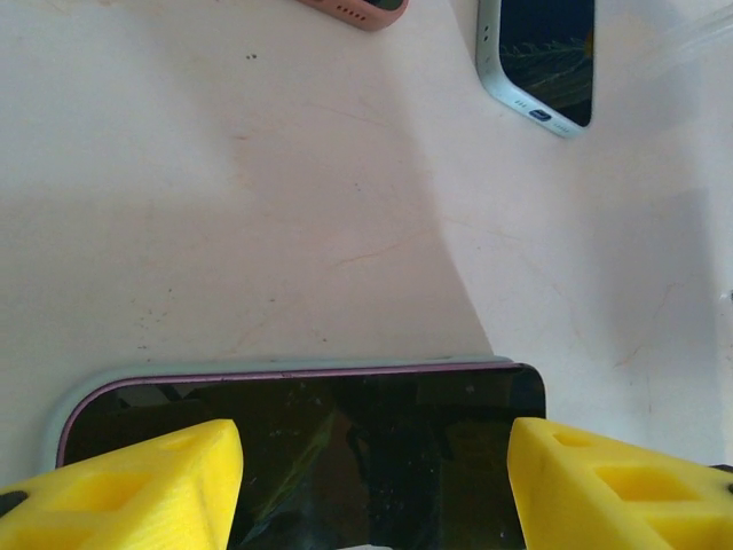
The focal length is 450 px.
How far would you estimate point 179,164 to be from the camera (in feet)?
0.371

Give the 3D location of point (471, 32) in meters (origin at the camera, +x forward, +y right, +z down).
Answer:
(0.184, 0.043, -0.099)

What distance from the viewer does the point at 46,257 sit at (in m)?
0.096

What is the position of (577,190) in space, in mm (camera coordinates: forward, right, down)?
(221, 104, -41)

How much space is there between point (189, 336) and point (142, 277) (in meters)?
0.018

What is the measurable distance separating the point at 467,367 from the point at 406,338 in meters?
0.023

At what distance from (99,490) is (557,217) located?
0.656 ft

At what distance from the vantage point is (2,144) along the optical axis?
93mm

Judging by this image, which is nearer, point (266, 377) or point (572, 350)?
point (266, 377)

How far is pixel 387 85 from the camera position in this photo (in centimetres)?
15.5

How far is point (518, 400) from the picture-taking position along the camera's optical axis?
16.2 centimetres

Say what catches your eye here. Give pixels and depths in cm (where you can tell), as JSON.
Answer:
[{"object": "pink case", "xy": [349, 9]}, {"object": "pale-blue case", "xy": [487, 46], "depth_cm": 18.0}, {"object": "pale phone case", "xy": [76, 401], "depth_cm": 9.6}, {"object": "table", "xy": [229, 229], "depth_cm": 11.9}]

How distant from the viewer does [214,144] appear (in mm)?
119

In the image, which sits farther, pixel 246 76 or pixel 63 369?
pixel 246 76

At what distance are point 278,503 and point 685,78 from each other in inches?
14.92

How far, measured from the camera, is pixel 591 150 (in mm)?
232

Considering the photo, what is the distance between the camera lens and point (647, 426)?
0.242 m

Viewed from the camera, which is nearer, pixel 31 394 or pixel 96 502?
pixel 96 502
